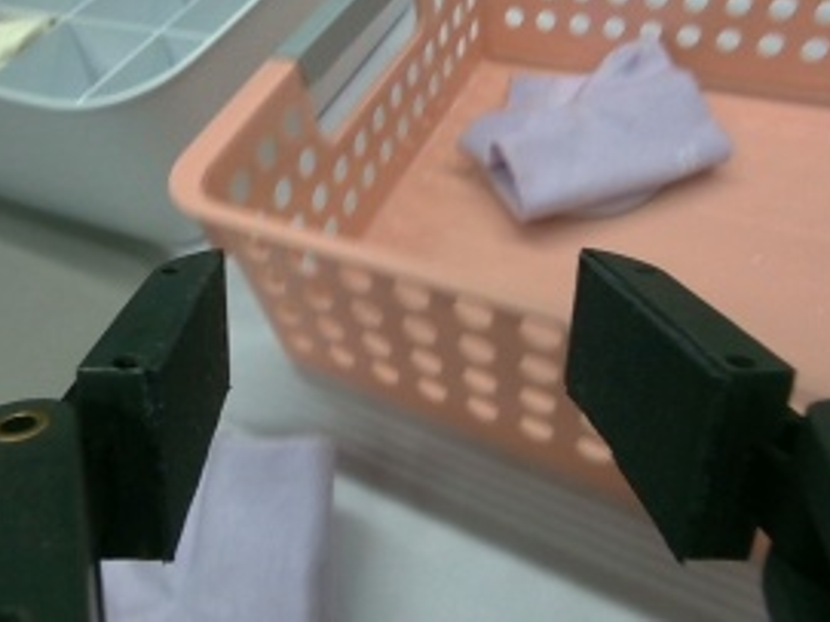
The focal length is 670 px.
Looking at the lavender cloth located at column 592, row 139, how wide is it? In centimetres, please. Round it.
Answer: 8 cm.
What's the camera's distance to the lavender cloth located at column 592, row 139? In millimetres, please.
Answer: 242 mm.
